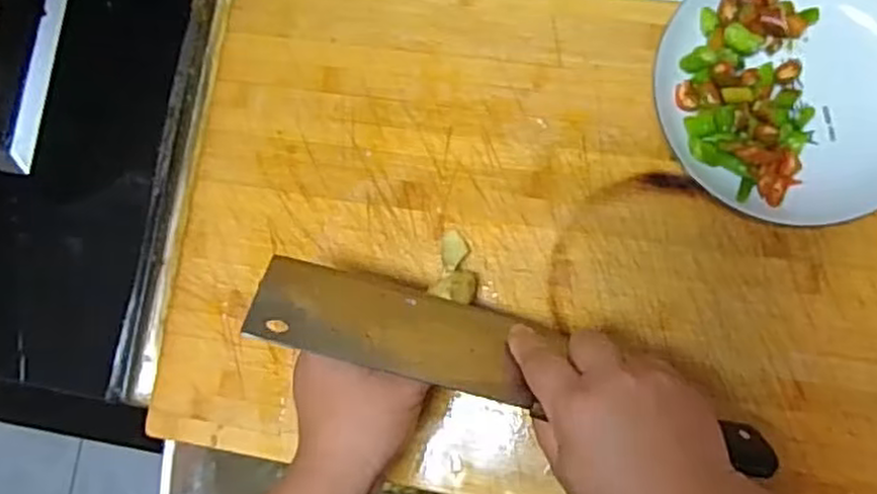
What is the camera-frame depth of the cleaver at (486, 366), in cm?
40.7
